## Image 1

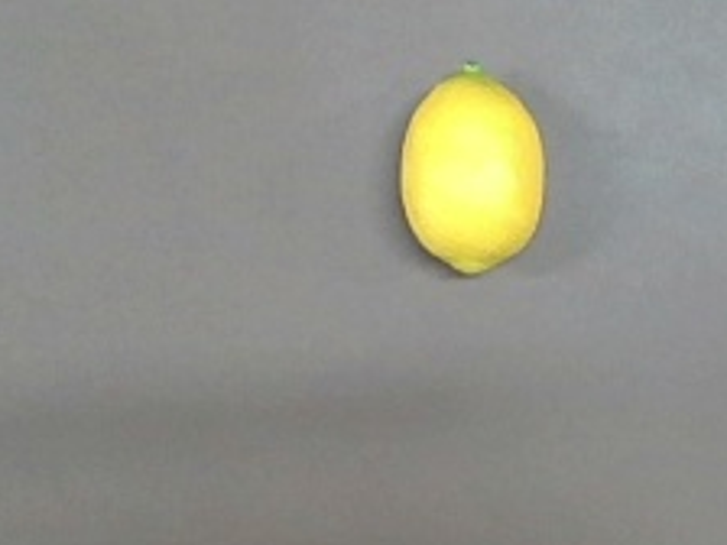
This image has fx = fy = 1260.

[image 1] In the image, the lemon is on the right.
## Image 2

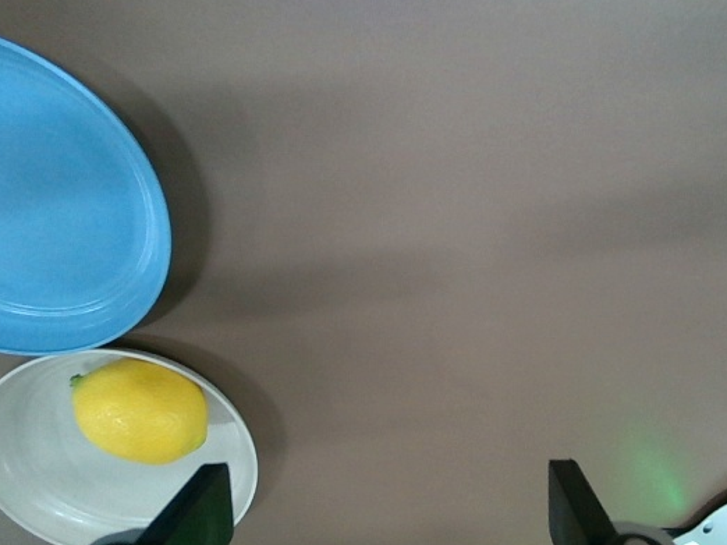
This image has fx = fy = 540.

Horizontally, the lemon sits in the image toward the left.
